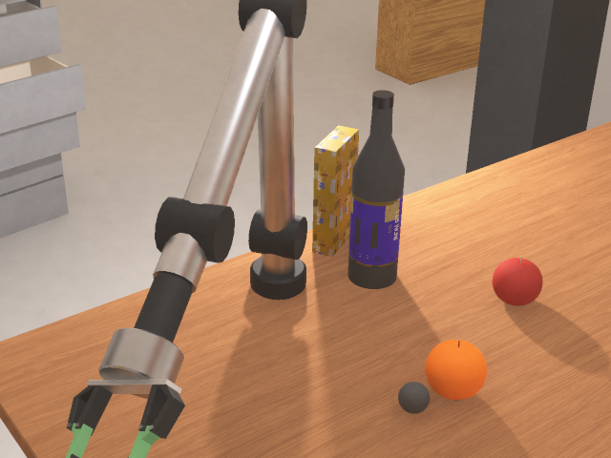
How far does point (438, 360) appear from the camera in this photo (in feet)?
3.861

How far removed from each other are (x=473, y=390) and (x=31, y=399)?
0.560 m

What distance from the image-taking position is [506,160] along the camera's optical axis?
1819 millimetres

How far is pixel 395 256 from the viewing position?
4.638 ft

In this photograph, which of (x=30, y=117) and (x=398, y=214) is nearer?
(x=398, y=214)

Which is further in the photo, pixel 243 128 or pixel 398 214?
pixel 398 214

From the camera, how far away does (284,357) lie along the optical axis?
1.276 meters

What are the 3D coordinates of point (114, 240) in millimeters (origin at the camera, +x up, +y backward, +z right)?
(-38, -2955, -603)

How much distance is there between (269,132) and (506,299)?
427mm

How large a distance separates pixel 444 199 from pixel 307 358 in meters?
0.522

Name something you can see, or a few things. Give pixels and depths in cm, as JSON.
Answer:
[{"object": "box", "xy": [333, 189], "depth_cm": 144.1}]

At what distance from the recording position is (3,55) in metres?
2.624

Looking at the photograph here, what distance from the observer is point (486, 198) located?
66.21 inches

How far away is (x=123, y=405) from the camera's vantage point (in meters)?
1.187

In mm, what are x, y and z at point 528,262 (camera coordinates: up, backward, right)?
(-50, -1371, 326)

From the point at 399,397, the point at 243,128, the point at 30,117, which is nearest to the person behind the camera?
the point at 243,128

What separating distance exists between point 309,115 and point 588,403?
274.5 centimetres

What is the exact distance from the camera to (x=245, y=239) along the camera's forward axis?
9.751 feet
